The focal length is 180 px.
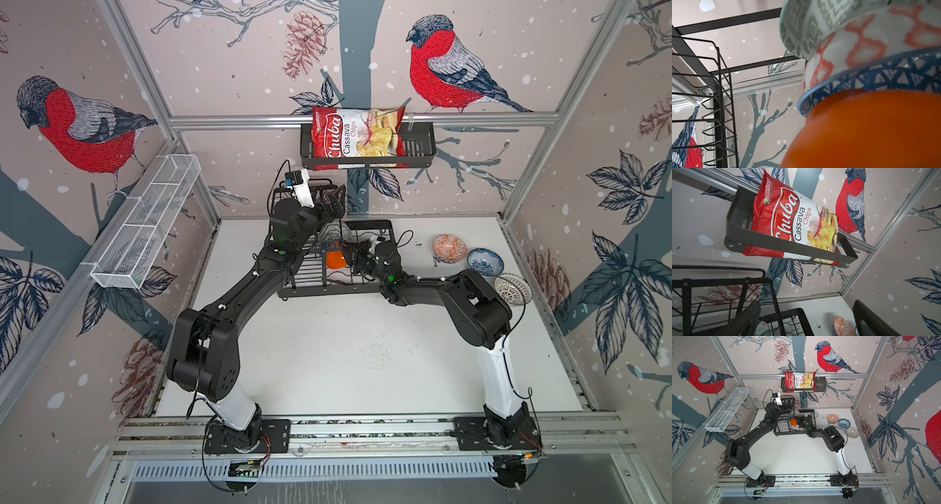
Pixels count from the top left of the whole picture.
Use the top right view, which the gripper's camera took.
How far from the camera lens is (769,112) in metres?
0.652

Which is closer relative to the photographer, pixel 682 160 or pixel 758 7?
pixel 758 7

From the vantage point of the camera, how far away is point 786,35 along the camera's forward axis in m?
0.157

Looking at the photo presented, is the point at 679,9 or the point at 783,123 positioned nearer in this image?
the point at 679,9

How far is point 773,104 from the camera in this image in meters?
0.663

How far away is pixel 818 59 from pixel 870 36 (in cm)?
2.9

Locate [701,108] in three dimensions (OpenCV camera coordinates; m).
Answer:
(-0.392, 0.084, 0.618)

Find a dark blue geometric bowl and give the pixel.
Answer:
[908, 71]

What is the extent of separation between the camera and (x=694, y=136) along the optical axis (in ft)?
1.912

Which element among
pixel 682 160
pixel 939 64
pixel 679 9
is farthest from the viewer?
pixel 682 160

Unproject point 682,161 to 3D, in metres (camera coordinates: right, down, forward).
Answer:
(-0.427, 0.250, 0.552)

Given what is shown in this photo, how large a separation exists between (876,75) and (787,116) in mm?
503

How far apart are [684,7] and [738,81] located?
33.9 centimetres

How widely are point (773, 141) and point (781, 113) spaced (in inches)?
3.79

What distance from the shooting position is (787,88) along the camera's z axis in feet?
2.265

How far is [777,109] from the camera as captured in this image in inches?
25.89

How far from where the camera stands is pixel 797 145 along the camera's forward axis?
86 mm

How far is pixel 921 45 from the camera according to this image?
3.29 inches
